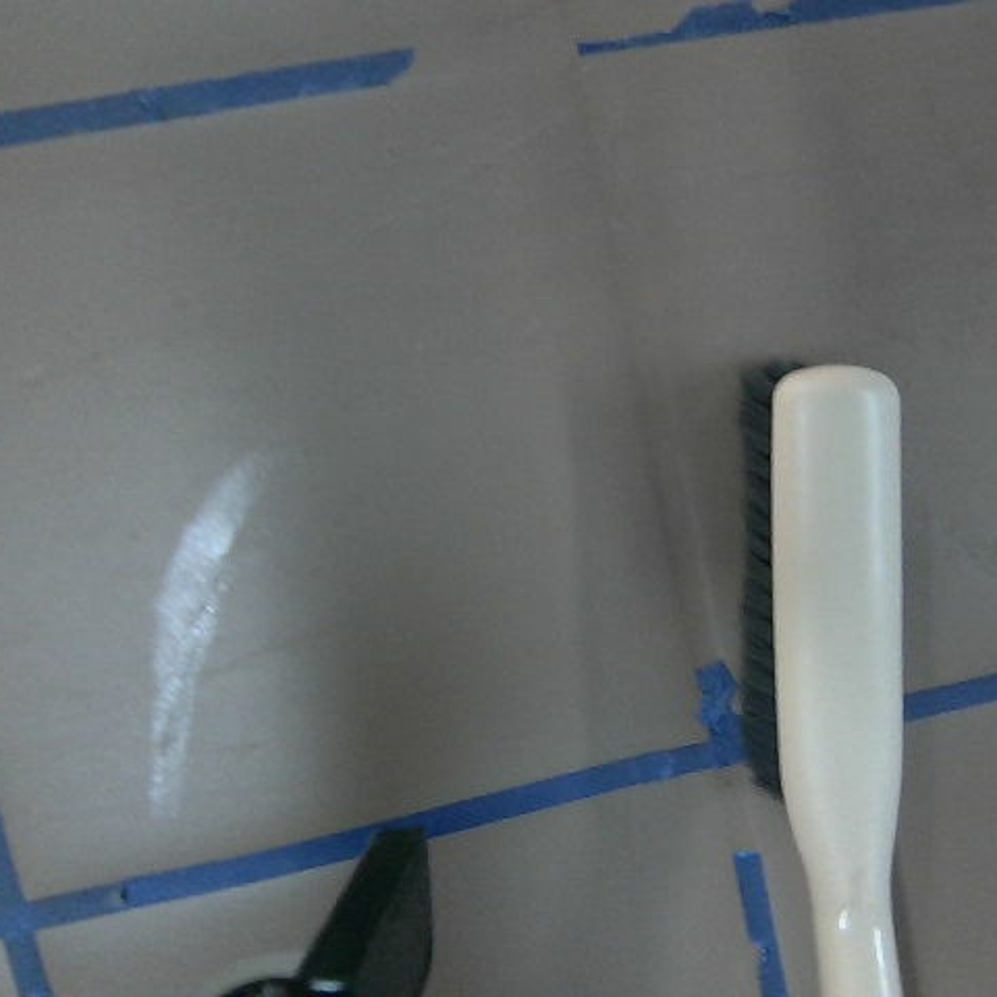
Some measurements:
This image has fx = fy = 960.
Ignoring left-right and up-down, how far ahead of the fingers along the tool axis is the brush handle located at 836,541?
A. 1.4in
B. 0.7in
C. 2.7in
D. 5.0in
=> D
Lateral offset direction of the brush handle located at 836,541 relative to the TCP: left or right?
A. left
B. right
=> B
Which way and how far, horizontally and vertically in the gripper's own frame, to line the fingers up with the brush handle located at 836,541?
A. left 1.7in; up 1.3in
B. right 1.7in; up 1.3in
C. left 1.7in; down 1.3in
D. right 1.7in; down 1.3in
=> B
